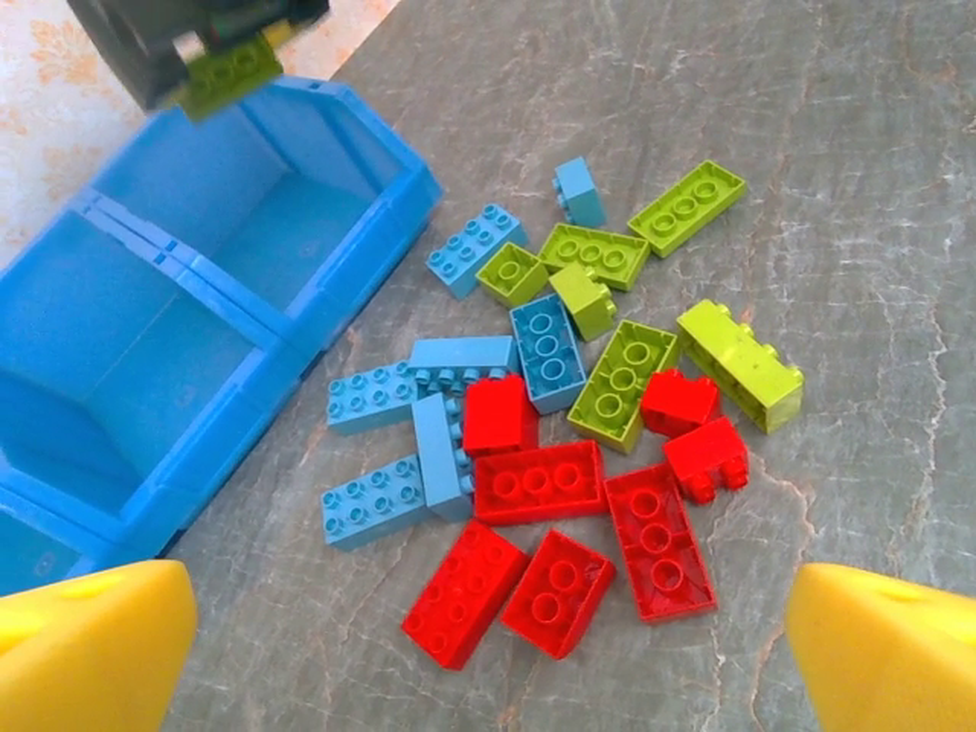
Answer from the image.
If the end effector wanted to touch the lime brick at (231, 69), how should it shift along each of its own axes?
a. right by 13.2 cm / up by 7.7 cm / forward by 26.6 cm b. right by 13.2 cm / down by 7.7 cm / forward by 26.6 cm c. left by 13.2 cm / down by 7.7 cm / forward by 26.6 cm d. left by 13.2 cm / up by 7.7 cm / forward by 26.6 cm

d

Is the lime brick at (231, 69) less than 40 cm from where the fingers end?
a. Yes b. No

a

